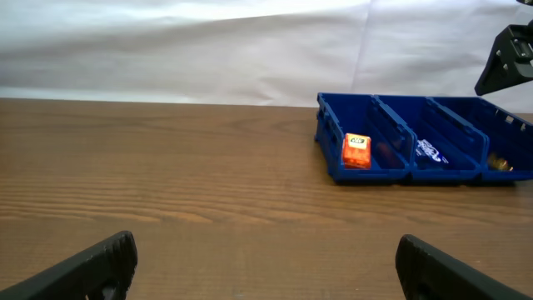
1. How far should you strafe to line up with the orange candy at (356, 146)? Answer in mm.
Right: 120 mm
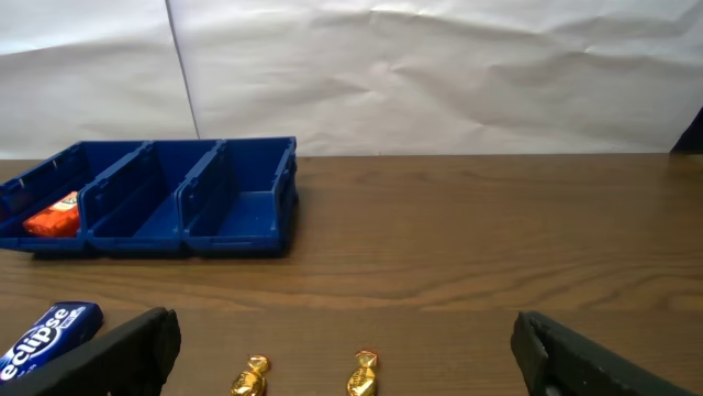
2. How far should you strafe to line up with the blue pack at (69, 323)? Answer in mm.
Left: 225 mm
